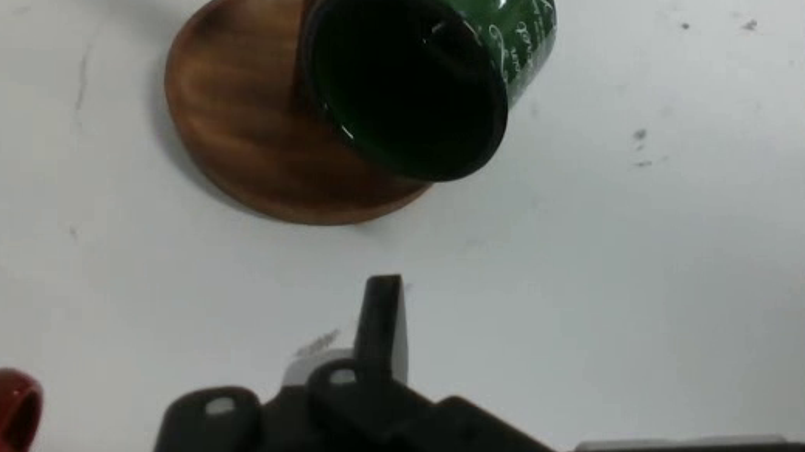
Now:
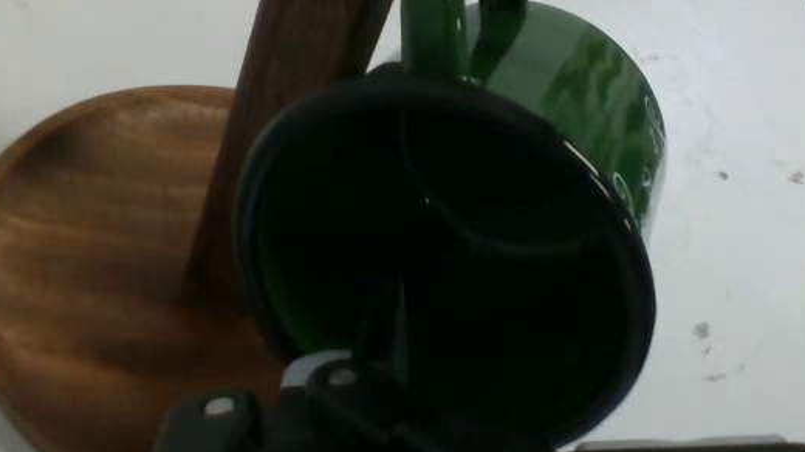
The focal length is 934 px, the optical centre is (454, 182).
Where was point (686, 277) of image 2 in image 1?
[637, 99]
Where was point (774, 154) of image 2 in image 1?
[735, 8]
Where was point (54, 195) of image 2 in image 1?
[216, 48]
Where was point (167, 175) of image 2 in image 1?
[279, 35]
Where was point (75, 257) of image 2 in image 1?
[229, 83]
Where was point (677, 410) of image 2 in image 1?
[610, 183]
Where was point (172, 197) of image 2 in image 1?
[282, 48]
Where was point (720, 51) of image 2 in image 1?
out of view
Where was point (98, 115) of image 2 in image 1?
out of view
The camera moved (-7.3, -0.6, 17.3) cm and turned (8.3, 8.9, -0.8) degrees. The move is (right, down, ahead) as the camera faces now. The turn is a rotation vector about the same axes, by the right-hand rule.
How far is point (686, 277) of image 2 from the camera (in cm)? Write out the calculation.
Match in image 1: (637, 99)
Lens distortion: small
Corrected for the turn = (637, 99) rotated by (-8.3, -8.9, 0.8) degrees = (489, 237)
Parallax in x = 489 − 686 = -197 px
Pixels from centre = 489 − 454 = 35 px
Depth = (focal length × move right − pixels from centre × move ahead) / parallax = (934 × (-7.3) − 35 × 17.3) / (-197) = (-6818.2 − 605.5) / (-197) = -7423.7 / (-197) = 37.7 cm
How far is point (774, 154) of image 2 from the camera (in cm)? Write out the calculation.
Match in image 1: (735, 8)
Lens distortion: small
Corrected for the turn = (735, 8) rotated by (-8.3, -8.9, 0.8) degrees = (581, 152)
Parallax in x = 581 − 774 = -193 px
Pixels from centre = 581 − 454 = 127 px
Depth = (focal length × move right − pixels from centre × move ahead) / parallax = (934 × (-7.3) − 127 × 17.3) / (-193) = (-6818.2 − 2197.1) / (-193) = -9015.3 / (-193) = 46.7 cm
